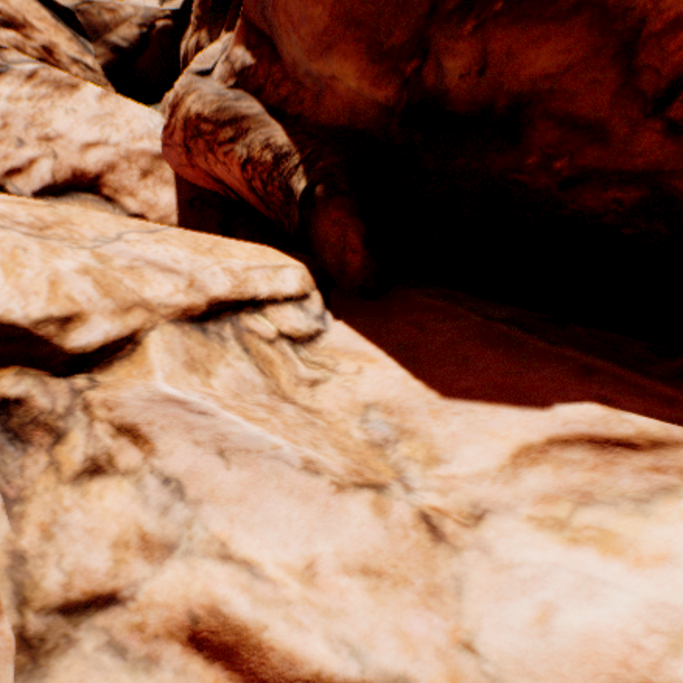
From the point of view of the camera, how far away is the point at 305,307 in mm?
7996

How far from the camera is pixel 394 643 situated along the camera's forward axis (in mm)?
3842

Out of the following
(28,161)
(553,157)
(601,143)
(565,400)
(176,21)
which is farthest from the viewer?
(176,21)

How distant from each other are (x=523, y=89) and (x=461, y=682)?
6.30m

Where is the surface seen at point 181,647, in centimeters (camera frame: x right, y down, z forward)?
(-137, 264, 388)

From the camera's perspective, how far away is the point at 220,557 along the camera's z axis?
4399mm

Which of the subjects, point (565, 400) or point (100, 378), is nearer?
point (565, 400)

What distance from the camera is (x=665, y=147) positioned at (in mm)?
6007

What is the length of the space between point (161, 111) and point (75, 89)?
5829 millimetres

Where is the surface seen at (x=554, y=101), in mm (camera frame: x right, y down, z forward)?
(2316, -2606, 6244)

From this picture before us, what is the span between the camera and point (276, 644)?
3.87 m

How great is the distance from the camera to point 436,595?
4083mm

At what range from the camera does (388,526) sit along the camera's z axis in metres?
4.49

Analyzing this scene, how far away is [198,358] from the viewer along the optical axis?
6.62 meters

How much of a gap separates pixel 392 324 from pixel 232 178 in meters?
4.78

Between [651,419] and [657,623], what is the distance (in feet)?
6.12

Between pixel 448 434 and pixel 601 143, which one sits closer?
pixel 448 434

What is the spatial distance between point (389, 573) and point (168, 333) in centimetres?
429

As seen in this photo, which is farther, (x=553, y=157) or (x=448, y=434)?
(x=553, y=157)

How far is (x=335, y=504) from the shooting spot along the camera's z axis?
4.63m

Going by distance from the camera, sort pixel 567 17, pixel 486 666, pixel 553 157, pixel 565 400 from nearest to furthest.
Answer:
pixel 486 666, pixel 565 400, pixel 567 17, pixel 553 157

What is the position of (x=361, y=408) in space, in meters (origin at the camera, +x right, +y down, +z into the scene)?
(0.23, 0.86, 6.18)

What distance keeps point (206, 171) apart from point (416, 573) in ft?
30.0
